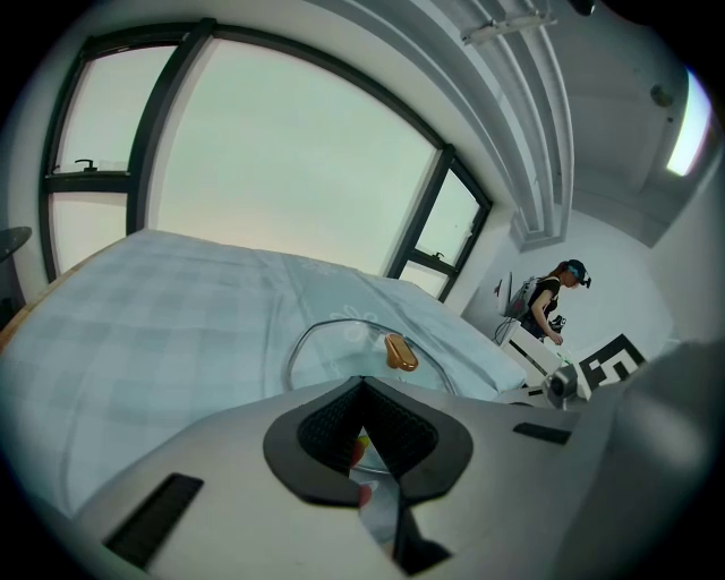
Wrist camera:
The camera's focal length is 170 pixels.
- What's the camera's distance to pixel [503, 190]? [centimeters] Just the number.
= 111.8
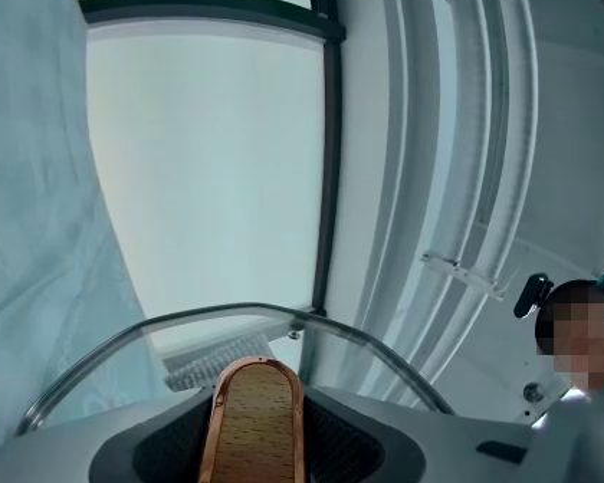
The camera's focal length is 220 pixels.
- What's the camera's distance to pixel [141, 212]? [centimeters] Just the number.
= 73.7
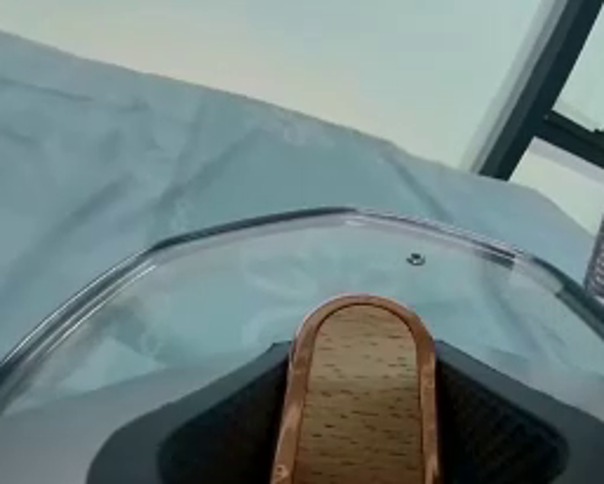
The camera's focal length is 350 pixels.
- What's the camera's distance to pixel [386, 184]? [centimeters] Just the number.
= 47.7
